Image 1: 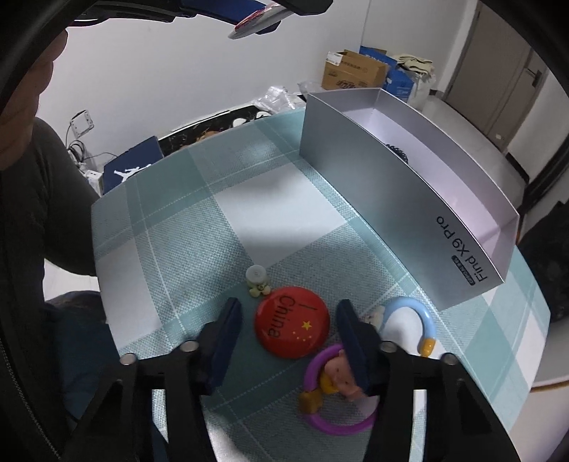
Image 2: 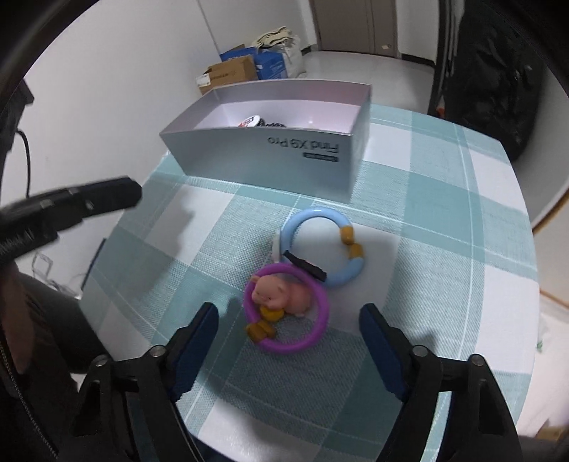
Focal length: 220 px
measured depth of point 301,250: 5.9 in
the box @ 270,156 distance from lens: 5.8 in
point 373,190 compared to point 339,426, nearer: point 339,426
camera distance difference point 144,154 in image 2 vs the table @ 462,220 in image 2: 25.2 in
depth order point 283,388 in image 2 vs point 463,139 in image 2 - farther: point 463,139 in image 2
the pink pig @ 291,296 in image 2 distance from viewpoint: 4.7 in
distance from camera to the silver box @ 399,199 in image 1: 4.7 in
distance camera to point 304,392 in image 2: 4.1 in
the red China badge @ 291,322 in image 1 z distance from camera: 4.5 in
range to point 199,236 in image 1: 5.6 in
